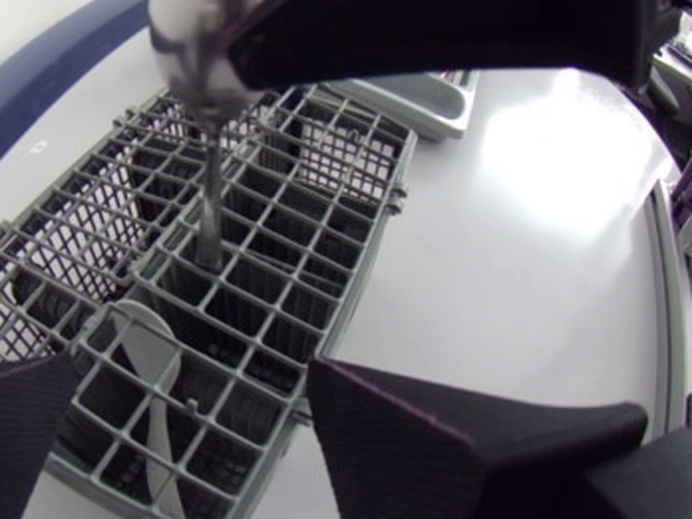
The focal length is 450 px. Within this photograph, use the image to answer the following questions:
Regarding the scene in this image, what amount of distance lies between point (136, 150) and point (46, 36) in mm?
123

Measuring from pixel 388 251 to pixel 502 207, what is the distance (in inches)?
5.19

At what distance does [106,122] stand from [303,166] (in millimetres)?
312

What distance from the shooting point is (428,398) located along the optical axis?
6.9 centimetres

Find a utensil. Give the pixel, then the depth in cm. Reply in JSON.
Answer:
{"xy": [199, 14], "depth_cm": 6.7}

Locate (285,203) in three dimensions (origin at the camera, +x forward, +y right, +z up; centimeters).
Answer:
(19.6, -2.6, 2.4)

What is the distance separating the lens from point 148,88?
0.450 m

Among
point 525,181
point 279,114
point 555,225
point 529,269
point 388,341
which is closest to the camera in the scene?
point 279,114

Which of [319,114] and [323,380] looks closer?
[323,380]

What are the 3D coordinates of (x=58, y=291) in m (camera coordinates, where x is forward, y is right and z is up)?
(0.142, -0.105, -0.013)

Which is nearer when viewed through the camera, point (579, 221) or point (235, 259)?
point (235, 259)

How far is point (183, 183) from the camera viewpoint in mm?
183

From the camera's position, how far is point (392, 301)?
0.314 m

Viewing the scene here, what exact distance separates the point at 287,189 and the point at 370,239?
0.043 m

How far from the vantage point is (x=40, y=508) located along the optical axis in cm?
18.0

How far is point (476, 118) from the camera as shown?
1.616 feet

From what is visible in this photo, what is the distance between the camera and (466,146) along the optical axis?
0.452 m

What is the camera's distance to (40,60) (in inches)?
2.82
